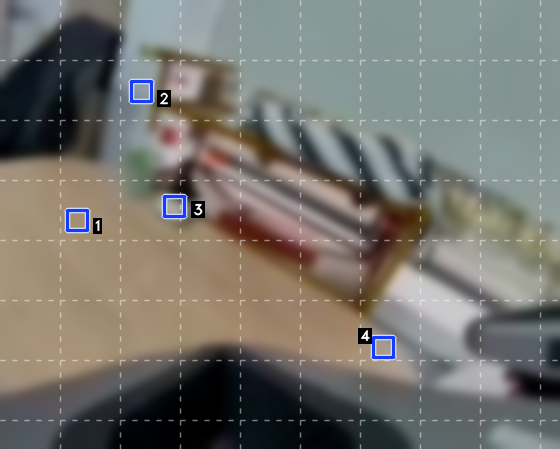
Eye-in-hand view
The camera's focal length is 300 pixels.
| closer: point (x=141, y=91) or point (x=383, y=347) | point (x=383, y=347) |
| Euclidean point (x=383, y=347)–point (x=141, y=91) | 47 inches |
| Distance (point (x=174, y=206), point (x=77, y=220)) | 8 inches |
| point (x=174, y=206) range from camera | 23 inches |
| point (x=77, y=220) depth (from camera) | 19 inches |
